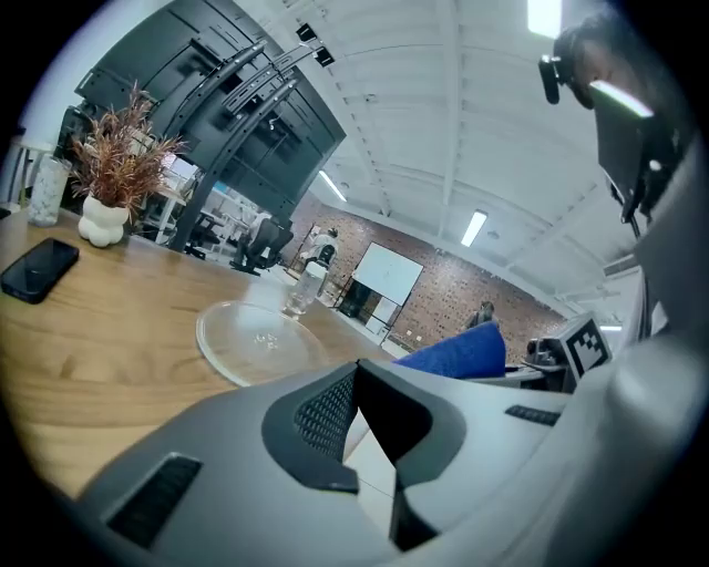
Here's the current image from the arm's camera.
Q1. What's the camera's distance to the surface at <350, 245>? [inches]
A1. ~159 in

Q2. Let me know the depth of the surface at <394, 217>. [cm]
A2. ~380 cm

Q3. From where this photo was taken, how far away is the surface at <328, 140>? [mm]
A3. ~772 mm

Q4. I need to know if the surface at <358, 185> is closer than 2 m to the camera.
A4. no

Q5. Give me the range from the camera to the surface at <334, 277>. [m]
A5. ~3.98 m

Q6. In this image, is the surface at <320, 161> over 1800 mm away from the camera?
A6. no

